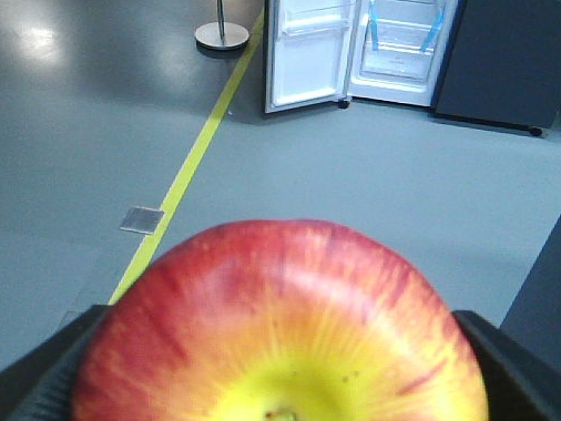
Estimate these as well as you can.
### Is the spot at <111, 403> nearer the camera than the spot at <140, 224>, or is it the reverse?
the spot at <111, 403>

### Is the apple @ <282, 362> farther from the camera than the spot at <352, 26>, or is it the other way around?
the spot at <352, 26>

### Camera-to-spot at <319, 373> range? Roughly is fine.
about 0.1 m

### What depth does the camera see the spot at <404, 198> at? Roughly is fine.
about 1.9 m

### For the log: distance between the spot at <465, 8> and the spot at <111, 403>? Roughly is fine.
about 2.2 m

### Depth estimate for the spot at <326, 80>, please. Roughly is fine.
about 2.2 m

### How far from the camera would you say the spot at <465, 8> is? Roughly is fine.
about 2.0 m

